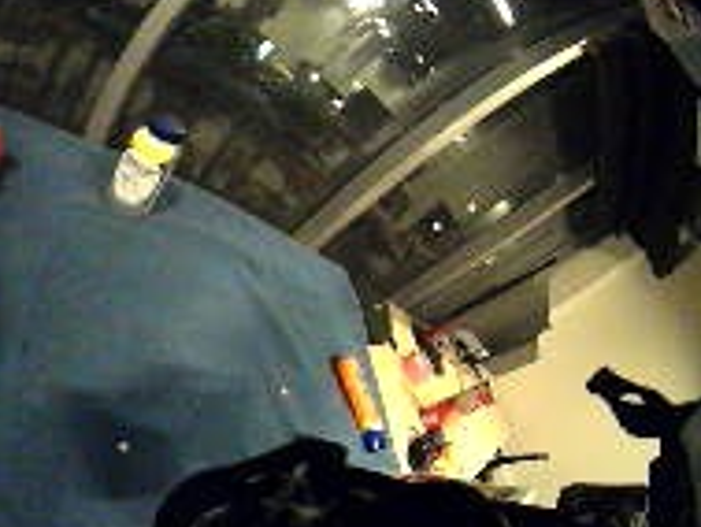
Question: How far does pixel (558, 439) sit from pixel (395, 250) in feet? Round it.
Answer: 8 ft.

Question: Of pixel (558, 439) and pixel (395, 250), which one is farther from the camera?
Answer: Pixel (558, 439).

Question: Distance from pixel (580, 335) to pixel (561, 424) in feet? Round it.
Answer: 3 ft.

